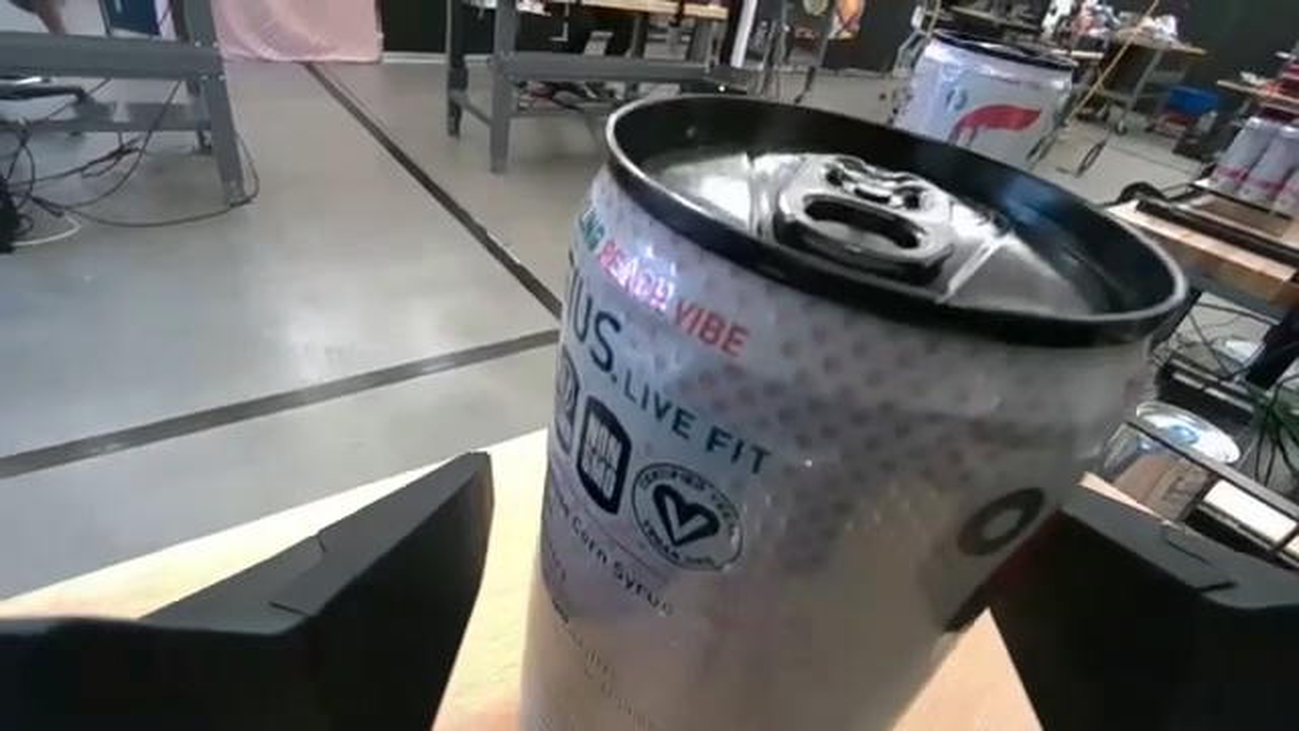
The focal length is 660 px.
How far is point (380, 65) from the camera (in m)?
4.402
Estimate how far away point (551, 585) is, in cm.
9.9
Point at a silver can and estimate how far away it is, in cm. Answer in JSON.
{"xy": [814, 425], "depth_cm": 6.5}
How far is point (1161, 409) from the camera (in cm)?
39.0
